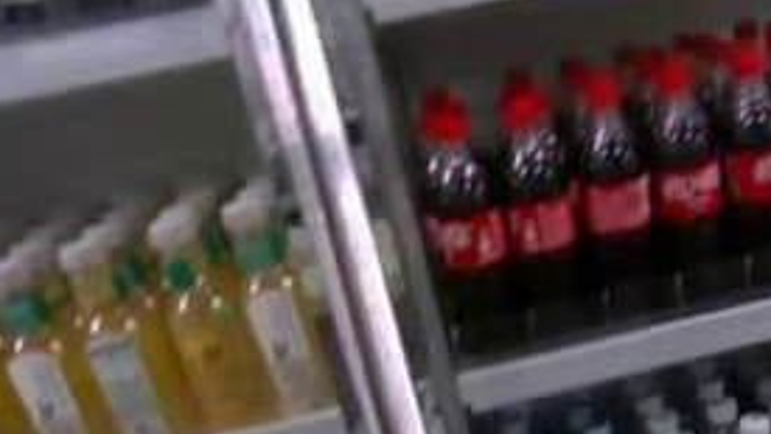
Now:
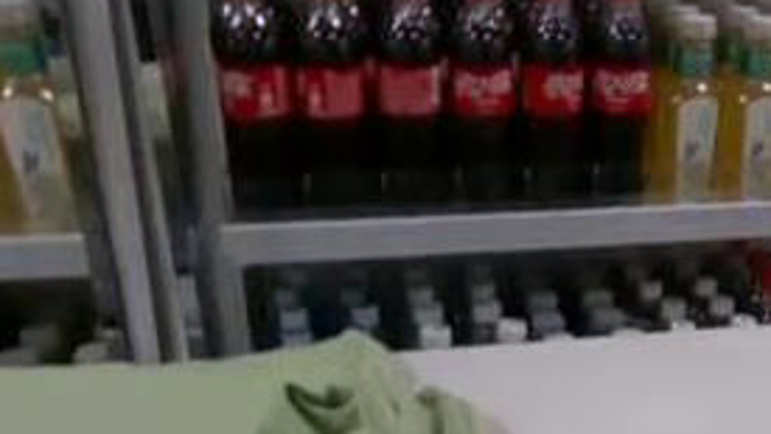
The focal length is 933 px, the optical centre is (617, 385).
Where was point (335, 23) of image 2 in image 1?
[539, 156]
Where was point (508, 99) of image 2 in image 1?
[718, 193]
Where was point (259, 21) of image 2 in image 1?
[467, 170]
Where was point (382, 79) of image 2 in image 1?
[590, 201]
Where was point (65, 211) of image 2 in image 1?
[315, 389]
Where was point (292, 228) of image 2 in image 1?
[527, 365]
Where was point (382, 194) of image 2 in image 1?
[605, 314]
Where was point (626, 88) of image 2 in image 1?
out of view
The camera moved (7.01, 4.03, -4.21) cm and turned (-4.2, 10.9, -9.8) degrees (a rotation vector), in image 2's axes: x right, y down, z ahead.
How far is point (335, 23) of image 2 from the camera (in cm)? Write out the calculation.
Same point in image 1: (539, 156)
Lens distortion: small
Corrected for the turn = (539, 156) rotated by (4.2, -10.9, 9.8) degrees = (401, 48)
Parallax in x = 401 - 335 = 66 px
Pixels from centre = 401 - 617 = -216 px
Depth = (focal length * move right - pixels from centre * move ahead) / parallax = (933 * 7.01 - (-216) * (-4.21)) / 66 = (6540.33 - 909.36) / 66 = 5630.97 / 66 = 85.3 cm
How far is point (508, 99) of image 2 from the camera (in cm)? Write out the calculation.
Same point in image 1: (718, 193)
Lens distortion: small
Corrected for the turn = (718, 193) rotated by (4.2, -10.9, 9.8) degrees = (578, 127)
Parallax in x = 578 - 508 = 70 px
Pixels from centre = 578 - 617 = -39 px
Depth = (focal length * move right - pixels from centre * move ahead) / parallax = (933 * 7.01 - (-39) * (-4.21)) / 70 = (6540.33 - 164.19) / 70 = 6376.14 / 70 = 91.1 cm
